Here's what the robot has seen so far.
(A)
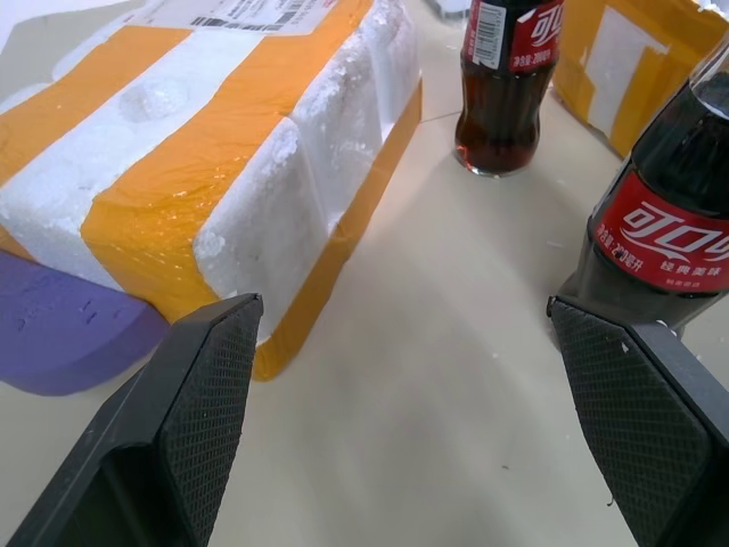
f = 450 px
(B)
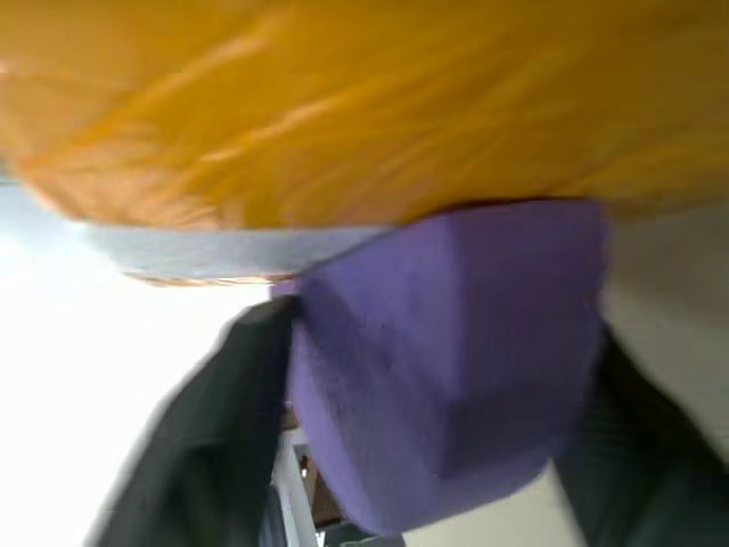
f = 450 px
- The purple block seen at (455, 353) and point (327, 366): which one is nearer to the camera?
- the purple block seen at (455, 353)
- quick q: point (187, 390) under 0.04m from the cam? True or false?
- false
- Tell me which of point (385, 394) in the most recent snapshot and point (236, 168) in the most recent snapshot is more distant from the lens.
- point (385, 394) in the most recent snapshot
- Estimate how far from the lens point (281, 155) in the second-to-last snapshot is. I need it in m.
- 0.186m
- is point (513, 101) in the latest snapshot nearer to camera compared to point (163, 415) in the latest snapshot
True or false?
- true
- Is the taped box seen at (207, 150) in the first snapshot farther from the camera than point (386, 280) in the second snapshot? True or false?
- true
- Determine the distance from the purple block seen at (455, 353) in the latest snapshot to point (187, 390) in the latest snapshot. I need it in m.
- 0.041m
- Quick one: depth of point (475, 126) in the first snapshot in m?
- 0.285m
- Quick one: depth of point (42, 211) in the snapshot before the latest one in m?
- 0.179m
